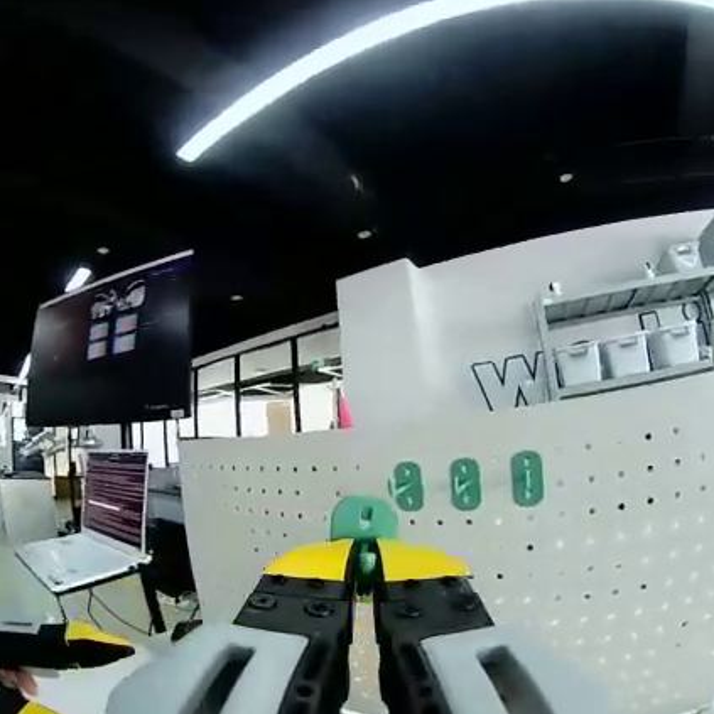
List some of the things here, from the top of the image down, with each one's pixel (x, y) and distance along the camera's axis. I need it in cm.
- black wall-mounted screen: [113, 350], 65.0 cm
- white storage bin: [623, 357], 170.4 cm
- white storage bin: [579, 363], 182.4 cm
- laptop: [110, 542], 62.7 cm

